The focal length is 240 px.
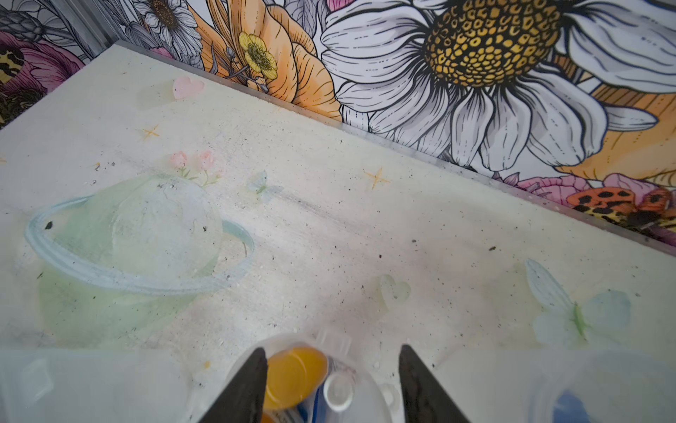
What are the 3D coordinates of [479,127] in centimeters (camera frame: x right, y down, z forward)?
(17.9, -10.6, 28.7)

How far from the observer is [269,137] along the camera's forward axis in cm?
34.1

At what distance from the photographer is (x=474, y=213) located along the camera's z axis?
11.42 inches

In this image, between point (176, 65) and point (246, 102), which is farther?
point (176, 65)

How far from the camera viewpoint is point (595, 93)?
0.21 meters

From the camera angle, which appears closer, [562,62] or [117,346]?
[562,62]

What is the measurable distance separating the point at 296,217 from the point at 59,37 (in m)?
0.54

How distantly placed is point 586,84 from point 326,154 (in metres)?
0.26

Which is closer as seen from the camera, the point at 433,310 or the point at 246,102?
the point at 433,310

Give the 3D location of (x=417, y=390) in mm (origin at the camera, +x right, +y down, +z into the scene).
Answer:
(27, 49, 74)

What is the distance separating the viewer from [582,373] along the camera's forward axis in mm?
222

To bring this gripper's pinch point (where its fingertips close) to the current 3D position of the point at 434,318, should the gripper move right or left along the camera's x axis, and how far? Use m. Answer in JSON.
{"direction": "right", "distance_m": 0.105}

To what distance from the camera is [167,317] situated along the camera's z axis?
9.55 inches

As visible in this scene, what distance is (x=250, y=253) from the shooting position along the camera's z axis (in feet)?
0.89

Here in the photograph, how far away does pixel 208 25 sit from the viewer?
34.3cm

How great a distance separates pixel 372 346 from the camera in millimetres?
232

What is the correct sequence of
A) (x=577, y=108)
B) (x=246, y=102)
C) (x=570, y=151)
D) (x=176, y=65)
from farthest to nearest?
(x=176, y=65) > (x=246, y=102) > (x=570, y=151) > (x=577, y=108)

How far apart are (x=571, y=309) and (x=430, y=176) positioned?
19.6cm

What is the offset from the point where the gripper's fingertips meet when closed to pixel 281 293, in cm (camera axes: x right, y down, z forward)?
(-5.4, 2.1, 15.7)

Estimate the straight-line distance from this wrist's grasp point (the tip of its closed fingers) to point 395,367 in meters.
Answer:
0.16

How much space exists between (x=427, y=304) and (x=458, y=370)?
0.194ft

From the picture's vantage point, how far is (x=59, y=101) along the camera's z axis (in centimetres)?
36.9

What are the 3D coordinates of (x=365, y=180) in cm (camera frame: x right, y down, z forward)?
(4.5, -4.9, 31.1)

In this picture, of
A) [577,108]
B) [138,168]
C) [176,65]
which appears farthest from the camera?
[176,65]

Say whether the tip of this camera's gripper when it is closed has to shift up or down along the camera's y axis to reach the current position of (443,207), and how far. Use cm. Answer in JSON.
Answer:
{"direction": "up", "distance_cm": 6.6}

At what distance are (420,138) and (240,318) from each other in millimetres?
316

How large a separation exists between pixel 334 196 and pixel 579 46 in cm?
24.9
